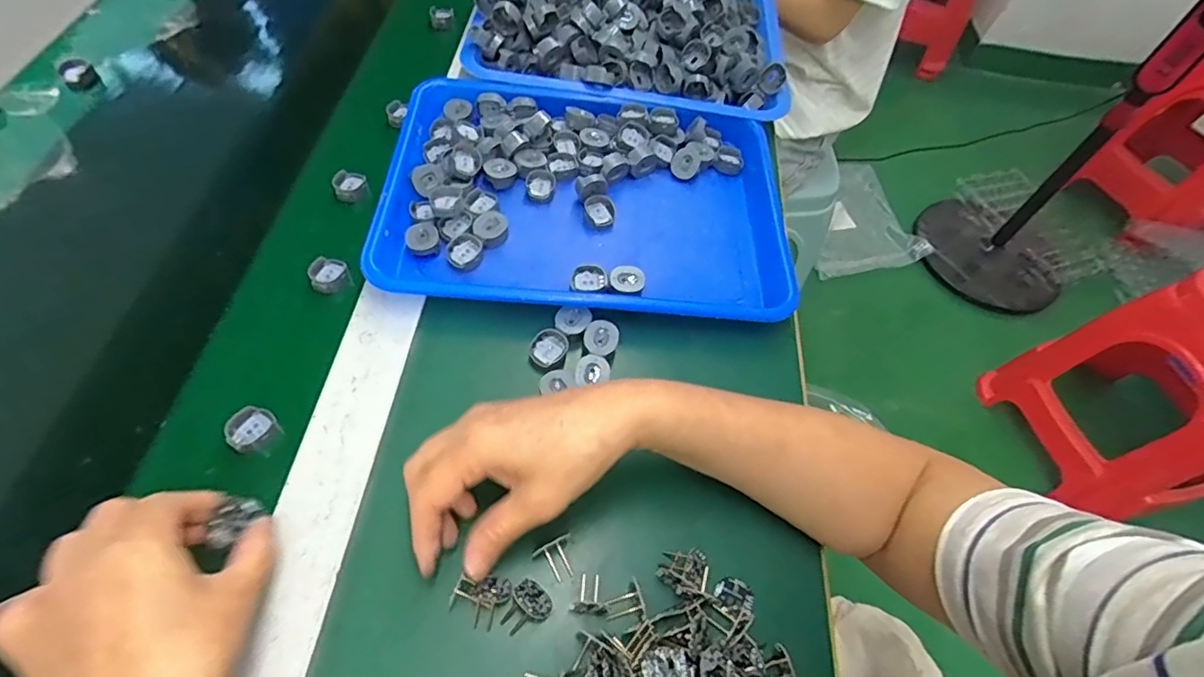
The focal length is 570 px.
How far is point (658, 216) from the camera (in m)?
0.477
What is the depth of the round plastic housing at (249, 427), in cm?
38.1
